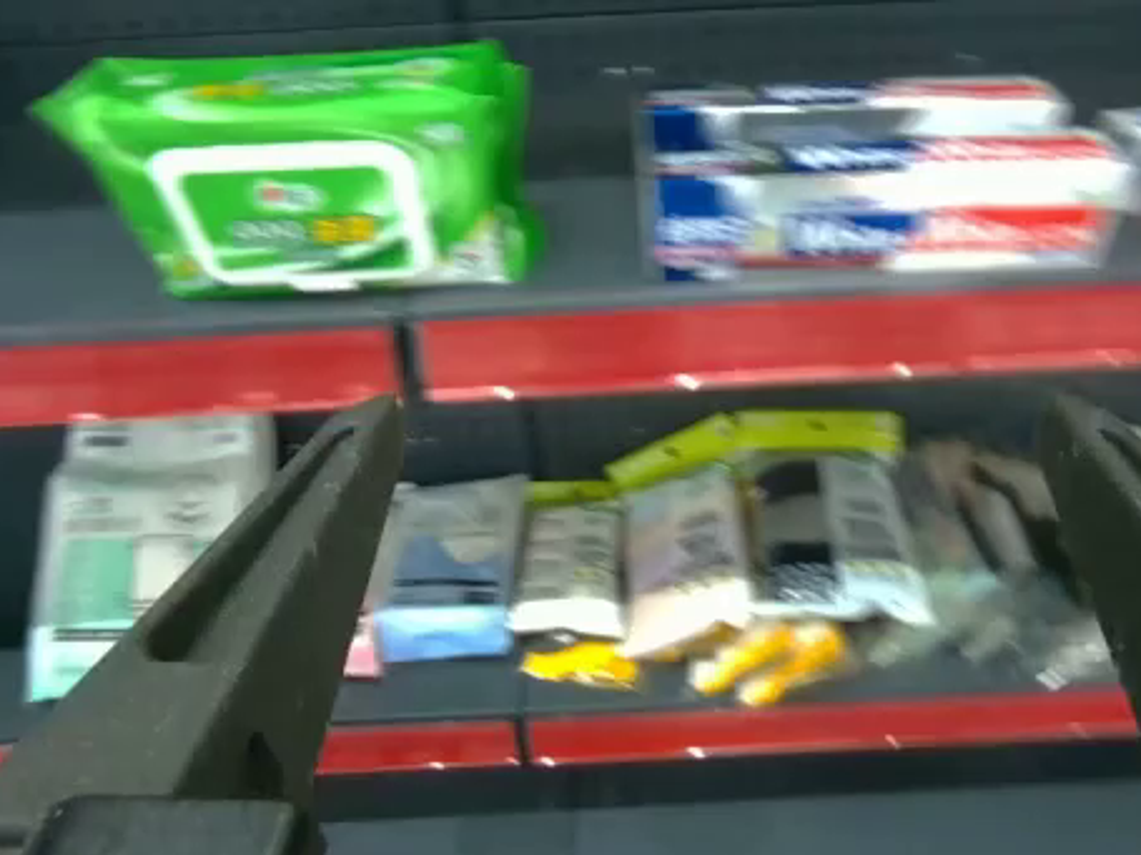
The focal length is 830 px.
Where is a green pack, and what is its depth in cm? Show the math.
Pixel: (282, 166)
Opposite edges: (278, 55), (289, 291)
Size in pixels = √((289 - 278)² + (291 - 55)²) = 236 px
Real size ≈ 10.9 cm
Distance from the camera = focal length · real size / size in pixels = 830 · 10.9 / 236 = 38.3 cm
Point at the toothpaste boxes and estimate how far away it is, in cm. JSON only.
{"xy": [881, 169], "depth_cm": 38.5}
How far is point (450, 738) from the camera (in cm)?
70.7
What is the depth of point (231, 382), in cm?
42.0
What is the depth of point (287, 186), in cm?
37.5
